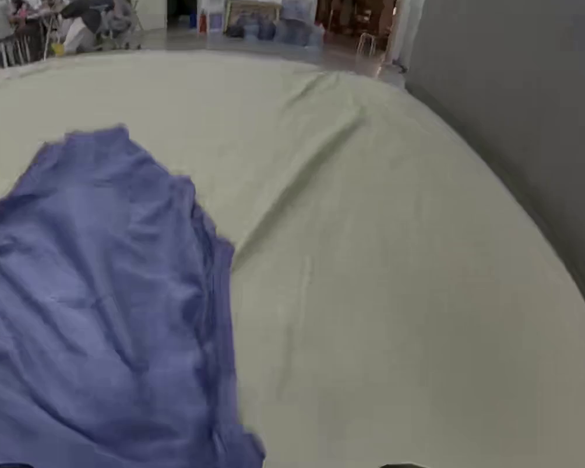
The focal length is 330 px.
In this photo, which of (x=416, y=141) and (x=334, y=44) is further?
(x=334, y=44)

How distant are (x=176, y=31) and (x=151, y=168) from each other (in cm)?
688.9

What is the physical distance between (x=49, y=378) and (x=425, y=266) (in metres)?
0.360

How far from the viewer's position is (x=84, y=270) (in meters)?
0.236

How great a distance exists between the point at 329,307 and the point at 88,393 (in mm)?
194

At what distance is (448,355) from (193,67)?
91.9cm

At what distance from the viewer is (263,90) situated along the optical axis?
2.402 feet

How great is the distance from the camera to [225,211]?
33.8 cm

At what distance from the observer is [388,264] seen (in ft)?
1.092

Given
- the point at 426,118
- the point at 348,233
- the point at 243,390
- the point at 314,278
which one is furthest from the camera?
the point at 426,118

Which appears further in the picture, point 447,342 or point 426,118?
point 426,118

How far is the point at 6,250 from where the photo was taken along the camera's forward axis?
0.772ft

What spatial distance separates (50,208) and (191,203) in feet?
0.479

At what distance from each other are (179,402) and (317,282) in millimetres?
155

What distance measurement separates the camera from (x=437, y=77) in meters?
0.934

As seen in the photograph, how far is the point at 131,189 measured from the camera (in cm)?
32.2

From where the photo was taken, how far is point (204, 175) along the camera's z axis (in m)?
0.388

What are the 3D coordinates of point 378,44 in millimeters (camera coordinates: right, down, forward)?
(2110, -4267, 6744)

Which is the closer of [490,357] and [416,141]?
[490,357]

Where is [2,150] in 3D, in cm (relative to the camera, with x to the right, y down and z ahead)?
(-44.6, -17.1, 38.9)

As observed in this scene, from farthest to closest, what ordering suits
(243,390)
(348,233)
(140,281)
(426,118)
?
1. (426,118)
2. (348,233)
3. (140,281)
4. (243,390)

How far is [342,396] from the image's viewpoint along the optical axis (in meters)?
0.211

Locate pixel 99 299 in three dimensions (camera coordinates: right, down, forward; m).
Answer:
(-0.147, 0.046, 0.220)
